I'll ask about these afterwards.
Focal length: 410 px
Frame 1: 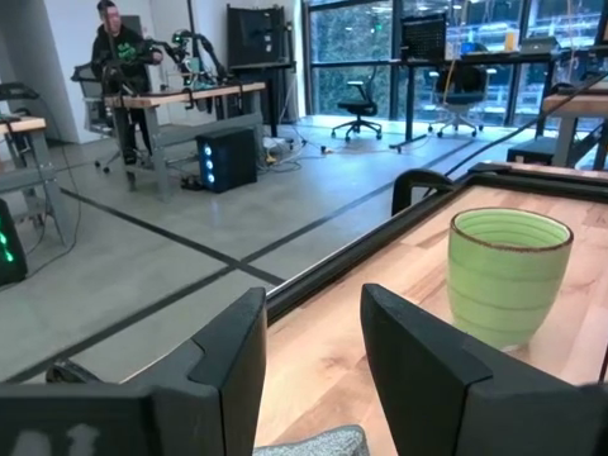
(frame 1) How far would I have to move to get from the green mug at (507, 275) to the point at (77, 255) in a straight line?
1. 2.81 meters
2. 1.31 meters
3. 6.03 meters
1

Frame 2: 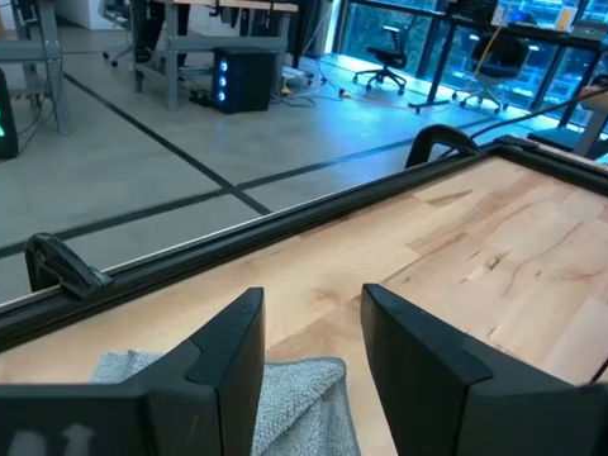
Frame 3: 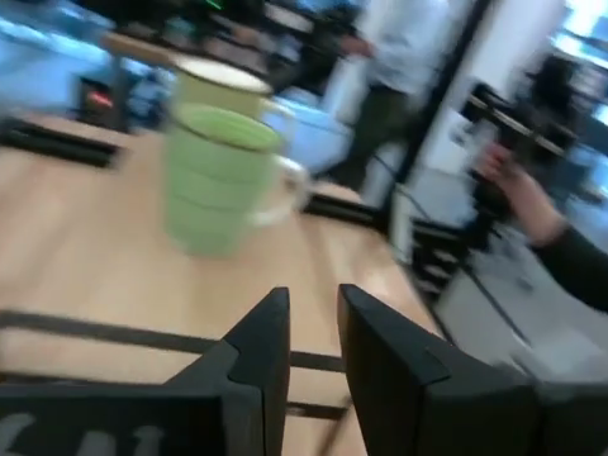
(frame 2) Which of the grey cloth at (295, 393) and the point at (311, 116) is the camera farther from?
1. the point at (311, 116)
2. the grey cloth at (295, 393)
1

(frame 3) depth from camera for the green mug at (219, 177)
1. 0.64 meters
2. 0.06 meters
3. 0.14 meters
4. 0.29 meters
4

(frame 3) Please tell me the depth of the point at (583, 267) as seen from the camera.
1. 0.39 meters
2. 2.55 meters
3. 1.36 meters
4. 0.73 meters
4

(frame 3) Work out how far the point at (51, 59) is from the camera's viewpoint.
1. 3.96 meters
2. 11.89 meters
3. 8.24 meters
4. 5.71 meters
1

